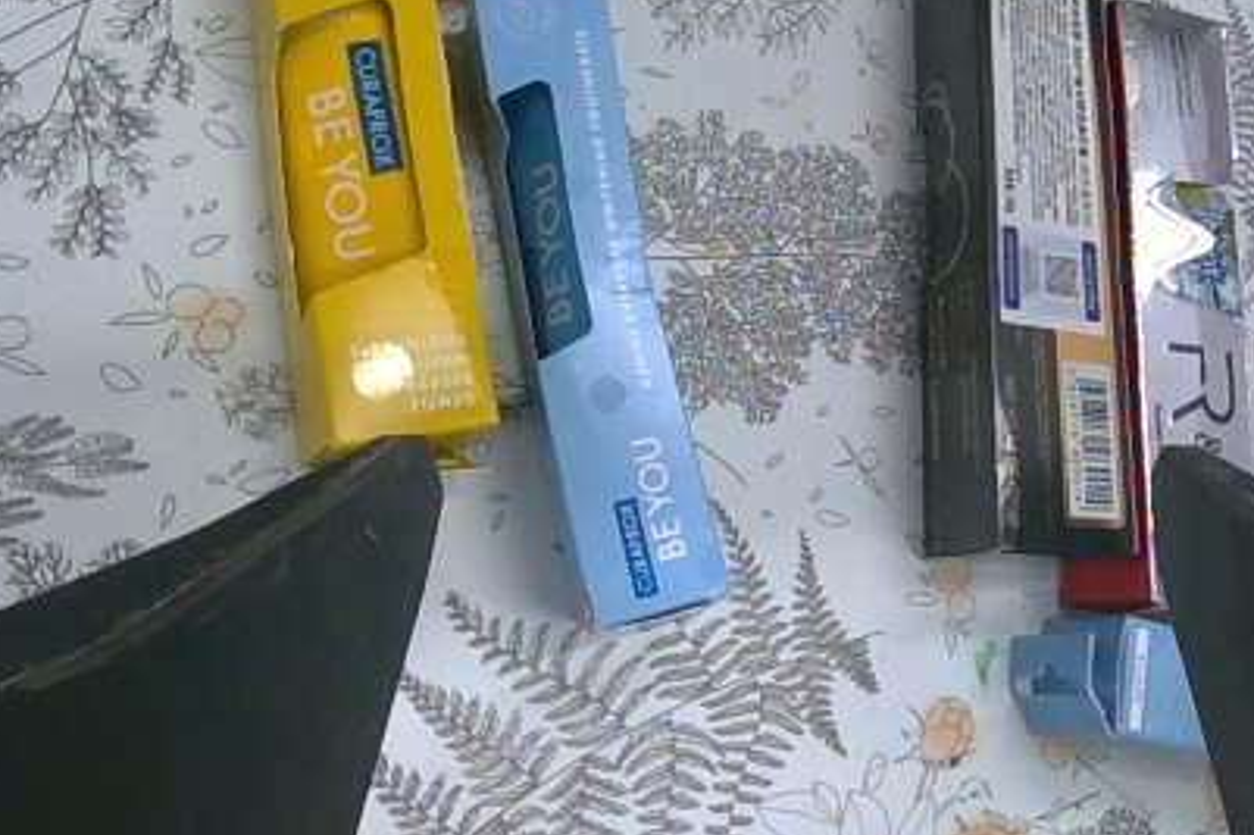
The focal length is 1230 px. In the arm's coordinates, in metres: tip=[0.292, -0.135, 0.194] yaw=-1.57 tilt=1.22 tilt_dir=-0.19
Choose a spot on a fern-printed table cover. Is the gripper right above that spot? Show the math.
Fern-printed table cover: at (752, 827)
Where the gripper would land: (469, 580)
Gap right in the picture ≈ 0.077 m
Gap up in the picture ≈ -0.059 m
Picture right, in the arm's axes = (cos(yaw), sin(yaw)) = (cos(-1.57), sin(-1.57)) = (0.001, -1.000)
Picture up, in the arm's axes = (-sin(yaw), cos(yaw)) = (1.000, 0.001)
Move = gap right × picture right + gap up × picture up = 0.077 × (0.001, -1.000) + (-0.059) × (1.000, 0.001) = (-0.059, -0.077) m
Target = tip + move = (0.292, -0.135) + (-0.059, -0.077) = (0.233, -0.212) m
Distance to move = √((-0.059)² + (-0.077)²) = 0.097 m
Lined up (within 0.02 m)? 0.097 ≥ 0.02, so no
